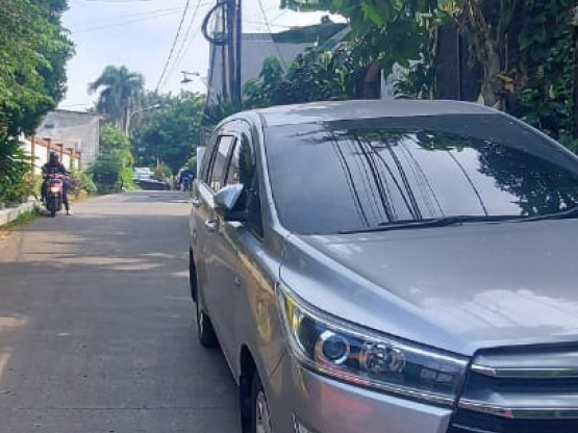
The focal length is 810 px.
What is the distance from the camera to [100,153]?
45.2 m

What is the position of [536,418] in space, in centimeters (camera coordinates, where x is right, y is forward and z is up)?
(65, 230, -54)

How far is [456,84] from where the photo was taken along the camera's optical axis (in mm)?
10242

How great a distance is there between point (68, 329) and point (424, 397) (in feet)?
15.8

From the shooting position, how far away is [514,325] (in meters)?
2.39

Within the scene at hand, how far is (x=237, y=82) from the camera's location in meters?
19.8

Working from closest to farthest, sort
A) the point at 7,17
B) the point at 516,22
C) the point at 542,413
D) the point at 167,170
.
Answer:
1. the point at 542,413
2. the point at 516,22
3. the point at 7,17
4. the point at 167,170

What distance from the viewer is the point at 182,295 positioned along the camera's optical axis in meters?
8.40

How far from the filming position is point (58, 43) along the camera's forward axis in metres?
14.6

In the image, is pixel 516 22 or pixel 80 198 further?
pixel 80 198

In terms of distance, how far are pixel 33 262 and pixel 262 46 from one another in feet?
91.1

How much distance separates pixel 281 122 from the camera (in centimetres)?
422

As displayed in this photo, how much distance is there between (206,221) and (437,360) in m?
2.83

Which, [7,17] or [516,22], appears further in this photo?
[7,17]

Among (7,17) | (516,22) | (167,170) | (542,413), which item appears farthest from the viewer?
(167,170)

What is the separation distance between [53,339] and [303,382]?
4.17m

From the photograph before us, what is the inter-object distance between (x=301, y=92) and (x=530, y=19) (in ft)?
28.1

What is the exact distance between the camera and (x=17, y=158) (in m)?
16.1

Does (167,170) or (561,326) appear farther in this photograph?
(167,170)

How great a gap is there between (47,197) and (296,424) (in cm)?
1762

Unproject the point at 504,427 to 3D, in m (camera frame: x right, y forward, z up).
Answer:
(0.56, 2.30, -0.57)

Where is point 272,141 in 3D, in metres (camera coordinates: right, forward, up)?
(-0.10, 3.98, 0.37)

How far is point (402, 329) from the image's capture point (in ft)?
7.89
